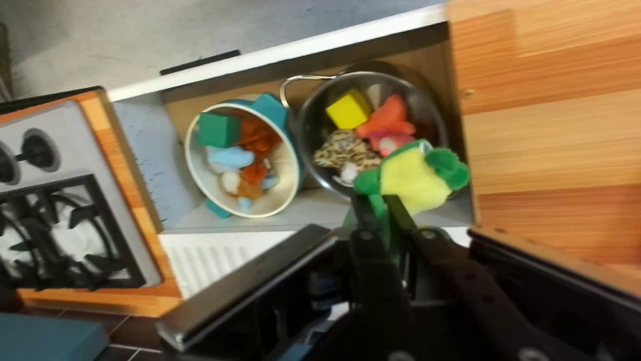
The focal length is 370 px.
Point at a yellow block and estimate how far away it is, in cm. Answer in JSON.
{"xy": [350, 109], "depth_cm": 34.3}
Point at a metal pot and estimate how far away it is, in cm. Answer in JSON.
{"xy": [312, 127], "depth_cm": 34.6}
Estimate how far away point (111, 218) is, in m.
0.405
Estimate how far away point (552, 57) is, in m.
0.222
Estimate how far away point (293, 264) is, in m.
0.112
